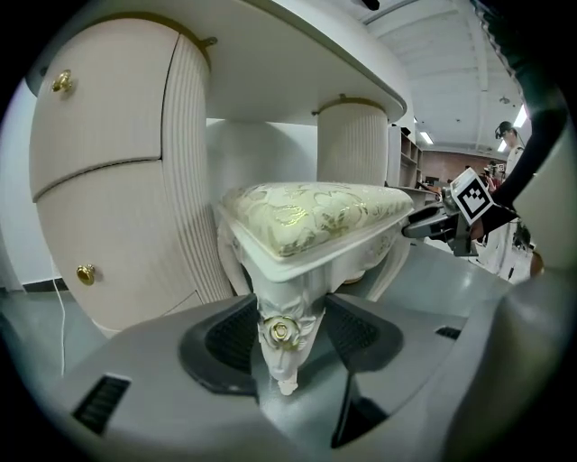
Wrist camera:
Measured from the camera, is the point at [405, 301] farther than the point at [288, 142]?
no
Check whether the distance from the camera to the point at [215, 182] exceeds 100 cm.
no
Give me the depth of the point at [190, 217]. (in cm)
about 20.5 cm
